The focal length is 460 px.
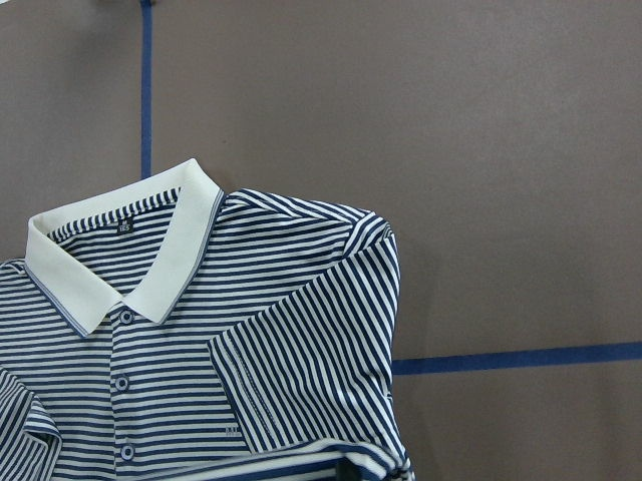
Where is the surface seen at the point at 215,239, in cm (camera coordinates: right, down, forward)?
(-8.2, 0.1, 35.5)

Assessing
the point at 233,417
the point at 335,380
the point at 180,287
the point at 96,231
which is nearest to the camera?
the point at 335,380

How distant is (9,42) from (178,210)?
29.8cm

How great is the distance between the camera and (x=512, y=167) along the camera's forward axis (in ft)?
1.017

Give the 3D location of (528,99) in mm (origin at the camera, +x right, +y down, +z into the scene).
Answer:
(141, -95, 317)

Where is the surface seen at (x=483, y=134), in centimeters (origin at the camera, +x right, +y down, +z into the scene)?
(11.1, -7.2, 32.0)

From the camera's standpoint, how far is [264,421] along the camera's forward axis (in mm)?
313

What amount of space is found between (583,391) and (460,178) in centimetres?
15.1

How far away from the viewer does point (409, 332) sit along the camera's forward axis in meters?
0.306

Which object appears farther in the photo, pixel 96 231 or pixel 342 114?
pixel 96 231

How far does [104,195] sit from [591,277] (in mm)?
372

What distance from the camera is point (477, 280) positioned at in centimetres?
30.1

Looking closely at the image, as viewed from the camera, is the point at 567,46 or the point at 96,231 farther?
the point at 96,231

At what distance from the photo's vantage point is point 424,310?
306mm

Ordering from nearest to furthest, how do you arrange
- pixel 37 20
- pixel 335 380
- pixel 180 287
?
pixel 335 380
pixel 180 287
pixel 37 20

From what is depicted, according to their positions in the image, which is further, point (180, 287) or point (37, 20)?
point (37, 20)

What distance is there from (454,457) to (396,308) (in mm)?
96

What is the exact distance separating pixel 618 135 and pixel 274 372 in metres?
0.273

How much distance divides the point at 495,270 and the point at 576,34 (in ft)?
0.567

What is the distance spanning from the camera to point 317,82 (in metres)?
0.364

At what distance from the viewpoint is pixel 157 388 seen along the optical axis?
1.122 ft

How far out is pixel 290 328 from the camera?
0.319 metres

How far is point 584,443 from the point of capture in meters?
0.266
